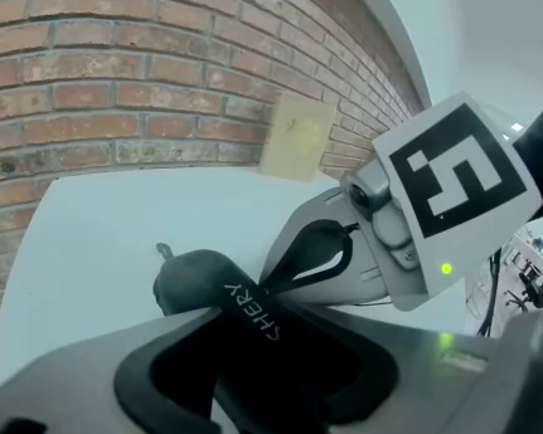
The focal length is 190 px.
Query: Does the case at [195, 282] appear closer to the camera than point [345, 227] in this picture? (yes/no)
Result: yes
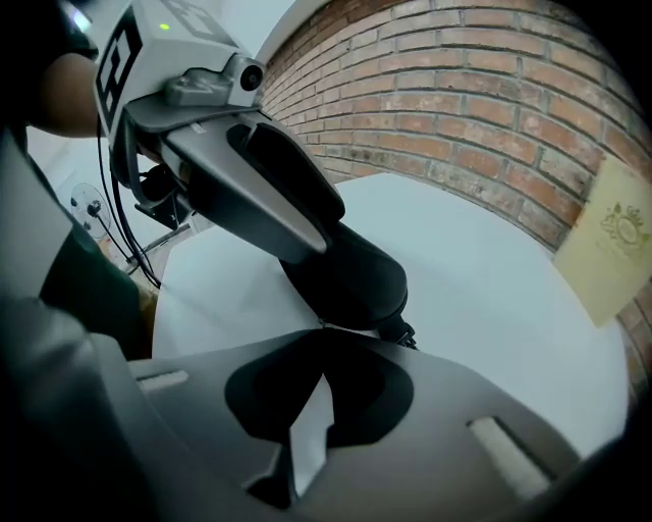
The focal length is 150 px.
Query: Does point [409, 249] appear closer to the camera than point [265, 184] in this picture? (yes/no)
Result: no
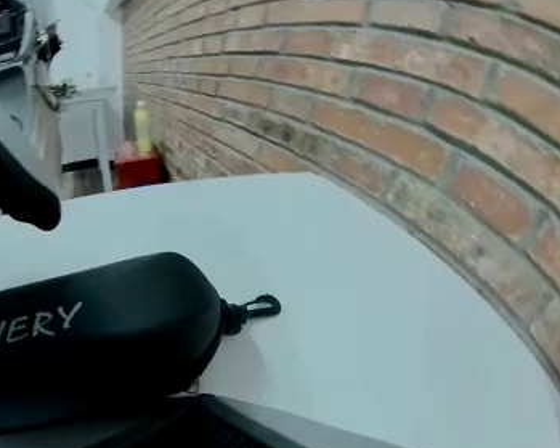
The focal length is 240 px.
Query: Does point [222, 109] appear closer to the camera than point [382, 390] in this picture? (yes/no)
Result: no
